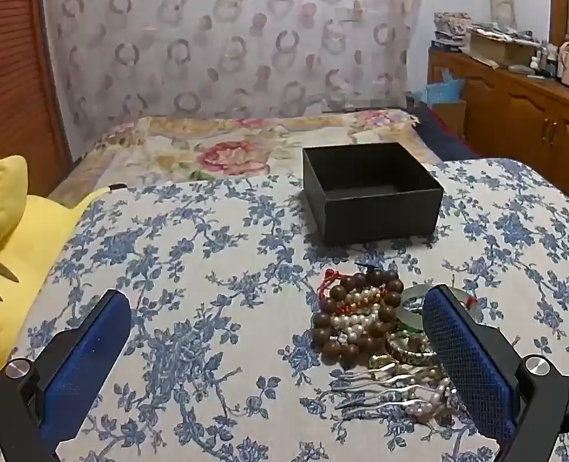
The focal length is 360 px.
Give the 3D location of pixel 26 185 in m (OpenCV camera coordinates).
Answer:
(-0.481, -0.071, 0.551)

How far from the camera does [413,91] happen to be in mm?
2254

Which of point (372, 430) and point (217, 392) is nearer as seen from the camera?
point (372, 430)

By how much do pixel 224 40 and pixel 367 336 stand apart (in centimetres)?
206.7

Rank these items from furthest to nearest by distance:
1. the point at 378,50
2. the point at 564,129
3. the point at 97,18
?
the point at 378,50 → the point at 97,18 → the point at 564,129

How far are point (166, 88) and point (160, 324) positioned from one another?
6.699 ft

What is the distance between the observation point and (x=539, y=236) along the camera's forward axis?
1.193 feet

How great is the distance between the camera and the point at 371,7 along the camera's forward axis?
1.873 meters

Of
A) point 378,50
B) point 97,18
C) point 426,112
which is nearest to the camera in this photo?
point 426,112

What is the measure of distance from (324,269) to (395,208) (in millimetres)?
95

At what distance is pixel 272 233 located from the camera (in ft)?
1.302

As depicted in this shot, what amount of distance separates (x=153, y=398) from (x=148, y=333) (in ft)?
0.211

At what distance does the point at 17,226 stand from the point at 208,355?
497 millimetres

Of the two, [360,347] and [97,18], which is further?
[97,18]

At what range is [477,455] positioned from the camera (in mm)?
183

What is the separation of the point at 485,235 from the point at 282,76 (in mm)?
1965

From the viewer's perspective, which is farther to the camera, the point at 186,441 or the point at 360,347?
the point at 360,347

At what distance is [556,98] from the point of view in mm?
1169

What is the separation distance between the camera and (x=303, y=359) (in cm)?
26.4

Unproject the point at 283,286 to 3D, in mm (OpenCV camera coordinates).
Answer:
(-1, 50, 329)

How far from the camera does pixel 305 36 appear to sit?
1.956 metres

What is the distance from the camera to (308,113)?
2236 millimetres

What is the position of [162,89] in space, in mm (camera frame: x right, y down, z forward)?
(-746, -850, 1999)
